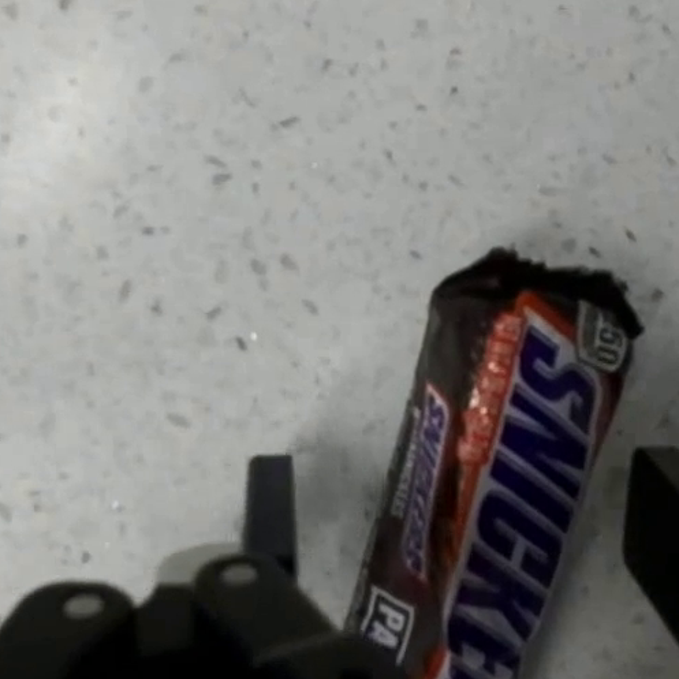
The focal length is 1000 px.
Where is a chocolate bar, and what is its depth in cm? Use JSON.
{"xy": [513, 465], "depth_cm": 15.5}
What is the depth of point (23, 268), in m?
0.178
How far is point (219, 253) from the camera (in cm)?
18.0
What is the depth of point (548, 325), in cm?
15.5
